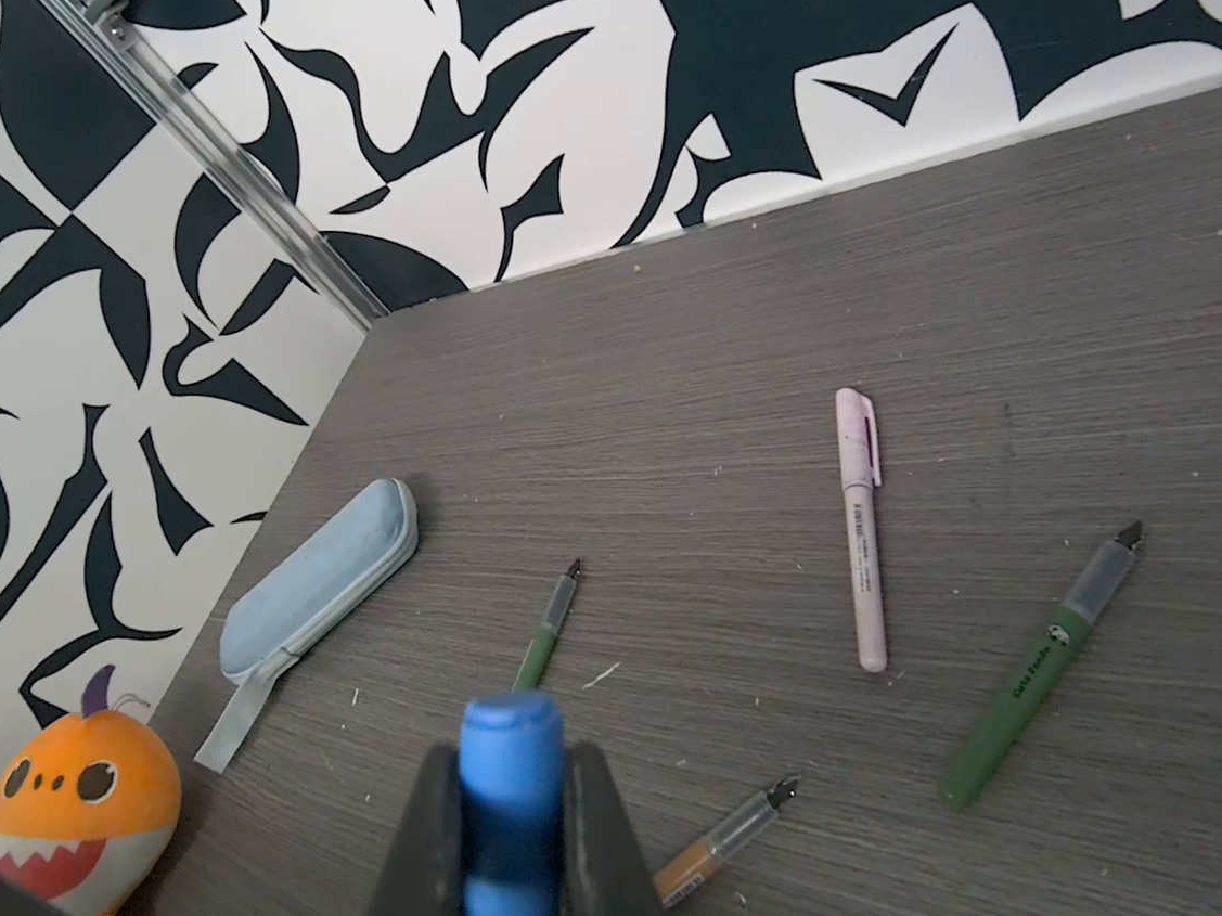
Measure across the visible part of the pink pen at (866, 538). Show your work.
True span ≈ 13.4 cm
Opposite edges: (852, 389), (879, 672)
Apparent span = sqrt((879 - 852)^2 + (672 - 389)^2) = 284 px
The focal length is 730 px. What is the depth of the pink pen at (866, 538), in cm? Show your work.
Depth = focal length * true span / apparent span = 730 * 13.4 / 284 = 34.4 cm
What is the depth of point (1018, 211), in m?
0.40
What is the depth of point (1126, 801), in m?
0.24
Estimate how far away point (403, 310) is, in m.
0.81
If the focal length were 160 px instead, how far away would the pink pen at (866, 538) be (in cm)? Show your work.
Depth = focal length * true span / apparent span = 160 * 13.4 / 284 = 7.5 cm
